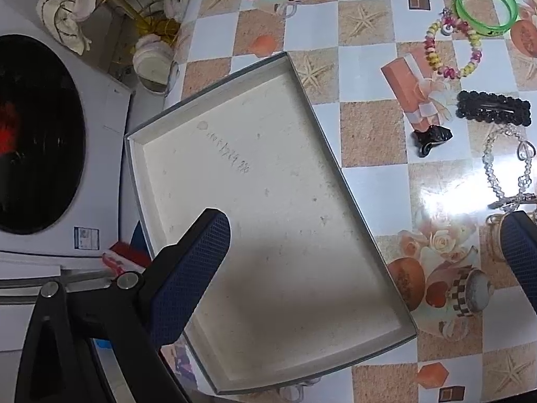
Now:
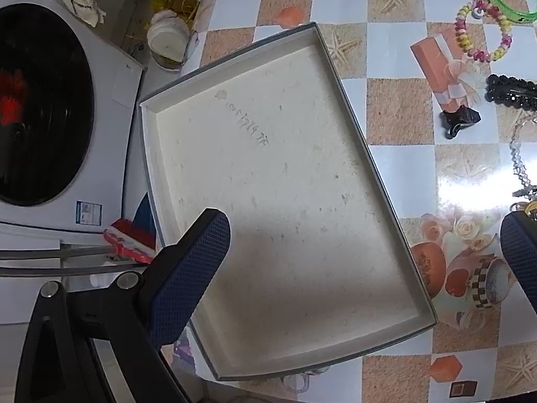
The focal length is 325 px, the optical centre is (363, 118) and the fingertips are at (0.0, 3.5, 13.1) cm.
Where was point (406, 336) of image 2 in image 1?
[391, 346]
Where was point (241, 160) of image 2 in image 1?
[225, 188]
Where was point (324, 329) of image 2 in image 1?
[313, 342]
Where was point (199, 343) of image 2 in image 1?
[197, 361]
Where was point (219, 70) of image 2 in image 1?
[199, 102]
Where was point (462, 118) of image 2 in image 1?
[433, 137]
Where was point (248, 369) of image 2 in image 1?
[245, 382]
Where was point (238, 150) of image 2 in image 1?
[221, 178]
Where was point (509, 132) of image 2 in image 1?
[481, 146]
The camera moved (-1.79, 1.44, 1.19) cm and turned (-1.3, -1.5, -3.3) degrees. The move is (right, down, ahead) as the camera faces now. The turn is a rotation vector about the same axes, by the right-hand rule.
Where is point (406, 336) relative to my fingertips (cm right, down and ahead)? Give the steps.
In image 1: (391, 346)
Lens distortion: too large to triangulate
Depth ≈ 21.9 cm
Right of the camera ≈ 3.5 cm
Down from the camera ≈ 17.7 cm
Offset = (right, down, depth) - fingertips = (3.5, 17.7, 21.9) - (0.0, 3.5, 13.1) = (3.5, 14.2, 8.8) cm
Between the fingers? no
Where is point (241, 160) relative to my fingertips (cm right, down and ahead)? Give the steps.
In image 1: (225, 188)
Lens distortion: too large to triangulate
Depth ≈ 29.3 cm
Right of the camera ≈ -11.7 cm
Down from the camera ≈ 4.0 cm
Offset = (right, down, depth) - fingertips = (-11.7, 4.0, 29.3) - (0.0, 3.5, 13.1) = (-11.7, 0.5, 16.2) cm
Between the fingers? no
